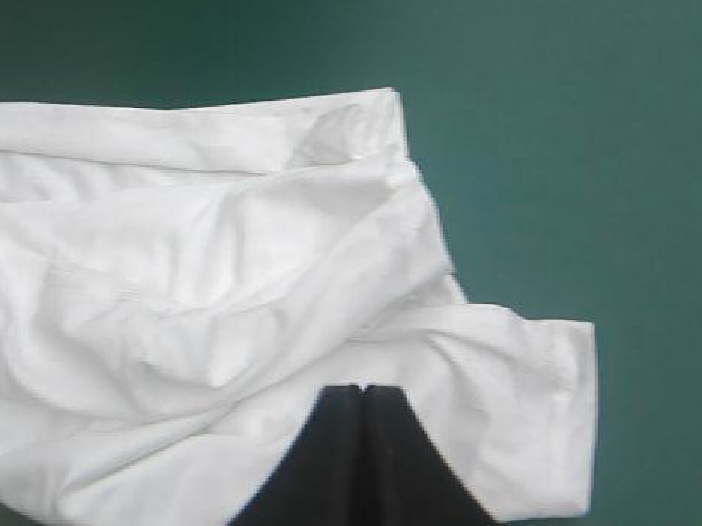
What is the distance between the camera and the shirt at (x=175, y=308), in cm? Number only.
40.6
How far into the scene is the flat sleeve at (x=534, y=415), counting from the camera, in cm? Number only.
37.3
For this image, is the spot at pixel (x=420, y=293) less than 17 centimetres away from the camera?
No
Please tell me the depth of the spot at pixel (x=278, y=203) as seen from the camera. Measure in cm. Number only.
41.8
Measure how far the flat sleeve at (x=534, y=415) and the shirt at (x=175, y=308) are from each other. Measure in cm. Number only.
19.7
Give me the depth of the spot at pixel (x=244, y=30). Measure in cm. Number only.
46.7
